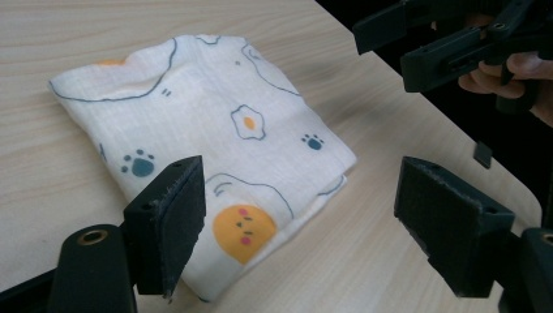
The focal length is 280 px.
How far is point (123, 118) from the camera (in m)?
0.148
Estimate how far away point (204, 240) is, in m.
0.137
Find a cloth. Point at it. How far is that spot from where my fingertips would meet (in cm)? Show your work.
Where the fingertips would meet: pixel (300, 175), depth ≈ 11.4 cm
Cloth: pixel (194, 99), depth ≈ 18.1 cm
Ahead = object depth - fingertip depth = 18.1 - 11.4 = 6.7 cm
Right of the fingertips ≈ -6.2 cm
Down from the fingertips ≈ -4.4 cm
Straight-line distance = √(ahead² + right² + down²) = √(6.7² + (-6.2)² + (-4.4)²) = 10.1 cm
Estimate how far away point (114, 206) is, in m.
0.144
